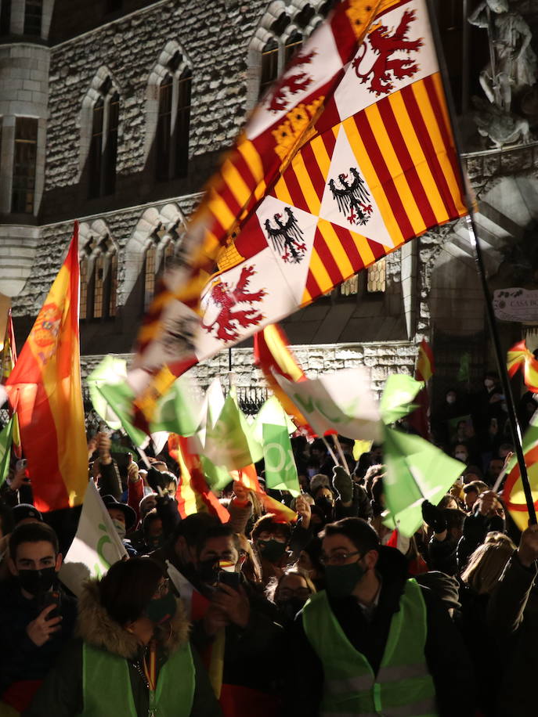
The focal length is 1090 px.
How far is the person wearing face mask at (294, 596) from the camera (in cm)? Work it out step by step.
Edge pixels: (275, 609), (310, 578)
Real size ≈ 18.8 cm
Apparent size = √((310 − 275)² + (609 − 578)²) = 47 px
Distance = focal length × real size / apparent size = 1090 × 18.8 / 47 = 436.0 cm
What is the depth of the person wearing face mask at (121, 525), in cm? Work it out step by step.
Edge pixels: (111, 495), (138, 555)
Real size ≈ 40.4 cm
Apparent size = √((138 − 111)² + (555 − 495)²) = 66 px
Distance = focal length × real size / apparent size = 1090 × 40.4 / 66 = 667.2 cm
